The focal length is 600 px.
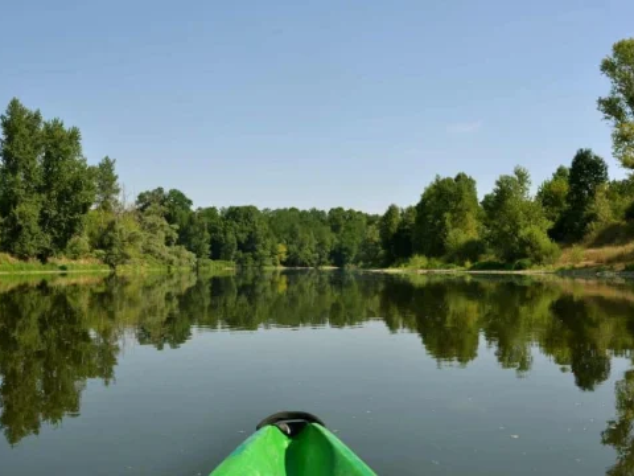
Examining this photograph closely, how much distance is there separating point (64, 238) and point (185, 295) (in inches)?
1606

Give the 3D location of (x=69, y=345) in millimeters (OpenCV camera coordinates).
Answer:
(-6058, 2635, 14420)

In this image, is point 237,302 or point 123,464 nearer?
point 123,464

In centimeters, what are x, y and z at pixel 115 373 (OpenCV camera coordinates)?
(-388, 261, 1140)

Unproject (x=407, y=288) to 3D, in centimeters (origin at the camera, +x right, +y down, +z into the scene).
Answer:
(587, 332, 3991)

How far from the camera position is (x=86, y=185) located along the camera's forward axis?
6930cm

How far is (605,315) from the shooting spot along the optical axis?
795 inches

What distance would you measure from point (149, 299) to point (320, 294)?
10832 mm

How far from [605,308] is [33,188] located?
61.8 metres

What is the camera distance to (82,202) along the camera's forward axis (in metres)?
68.6

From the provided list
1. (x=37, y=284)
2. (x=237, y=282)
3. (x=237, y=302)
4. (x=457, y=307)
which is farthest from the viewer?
(x=237, y=282)

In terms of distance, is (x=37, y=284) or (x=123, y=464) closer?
(x=123, y=464)

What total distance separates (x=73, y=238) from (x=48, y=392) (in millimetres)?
65042

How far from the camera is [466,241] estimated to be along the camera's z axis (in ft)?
255

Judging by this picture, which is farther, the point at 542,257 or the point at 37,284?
the point at 542,257

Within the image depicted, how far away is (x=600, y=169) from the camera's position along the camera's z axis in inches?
2523

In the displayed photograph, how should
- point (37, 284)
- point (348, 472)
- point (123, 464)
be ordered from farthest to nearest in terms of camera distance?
1. point (37, 284)
2. point (123, 464)
3. point (348, 472)

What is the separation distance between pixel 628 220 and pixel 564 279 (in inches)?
675

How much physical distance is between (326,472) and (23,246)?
66042 mm

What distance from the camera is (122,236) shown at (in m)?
78.2

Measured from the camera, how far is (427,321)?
20.3m

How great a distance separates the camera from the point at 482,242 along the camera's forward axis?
7531cm

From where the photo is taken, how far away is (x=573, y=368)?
12.1m
